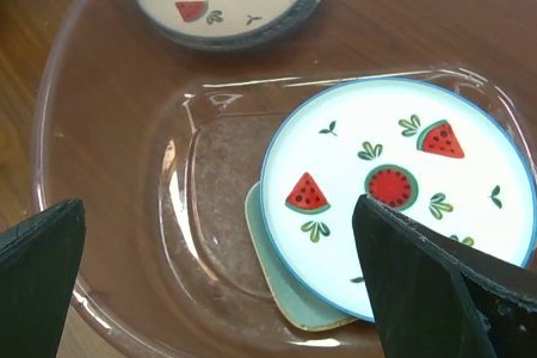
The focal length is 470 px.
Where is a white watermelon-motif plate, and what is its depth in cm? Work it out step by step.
Position in the image: (401, 141)
Endpoints: (269, 234), (514, 145)
Size in pixels = √((514 − 269)² + (234 − 145)²) = 261 px
True size ≈ 20.8 cm
Depth = focal length × true size / size in pixels = 470 × 20.8 / 261 = 37.5 cm
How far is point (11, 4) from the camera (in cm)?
61.2
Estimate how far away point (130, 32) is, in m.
0.422
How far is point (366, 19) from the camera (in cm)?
50.7
